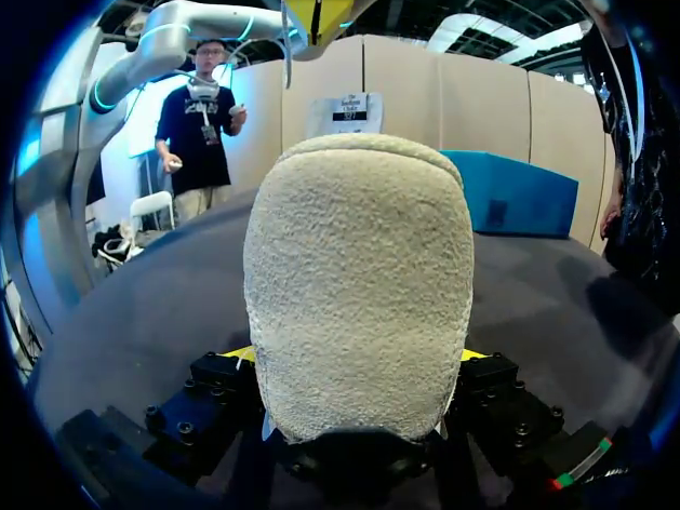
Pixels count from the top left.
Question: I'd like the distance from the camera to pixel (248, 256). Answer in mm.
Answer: approximately 66 millimetres

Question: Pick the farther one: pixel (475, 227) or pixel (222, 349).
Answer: pixel (475, 227)

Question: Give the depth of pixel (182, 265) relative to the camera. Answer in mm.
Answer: approximately 268 millimetres

